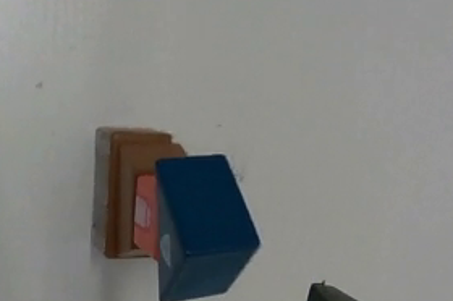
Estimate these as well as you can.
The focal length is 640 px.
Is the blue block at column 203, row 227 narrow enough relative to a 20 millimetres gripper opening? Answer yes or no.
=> no
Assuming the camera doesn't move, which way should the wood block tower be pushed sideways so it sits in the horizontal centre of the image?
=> right
